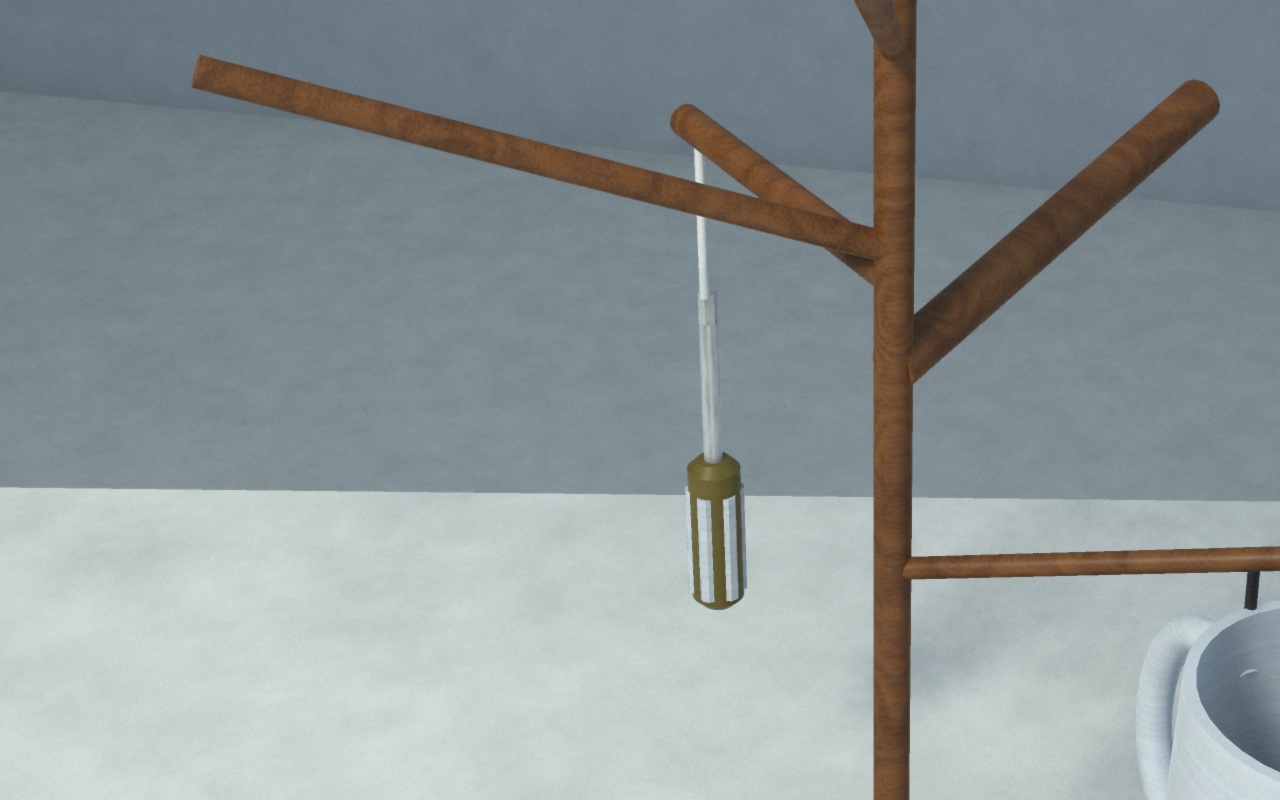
Input: The screwdriver at pixel x=714, y=489 to the spot at pixel x=1269, y=184, how far?
Output: 2.668m
Input: Please give distance of the spot at pixel x=894, y=627 from the spot at pixel x=1219, y=608.
Output: 0.306m
Input: Depth of the spot at pixel x=863, y=652 minus depth of the spot at pixel x=716, y=133?
Output: 0.229m
Input: How far off is the spot at pixel x=716, y=133 from the spot at pixel x=795, y=87?
Output: 2.791m
Input: How far from the camera would you say the screwdriver at pixel x=714, y=489 is?
Output: 0.689m
Input: Which one is more in the foreground, the spot at pixel x=795, y=87 or the spot at pixel x=992, y=453?
Output: the spot at pixel x=992, y=453
Input: Depth-wise, which is further back, the spot at pixel x=1269, y=184 or the spot at pixel x=1219, y=608?
Output: the spot at pixel x=1269, y=184
Input: Along the viewing direction, how far away is the spot at pixel x=894, y=627?
Output: 0.609m
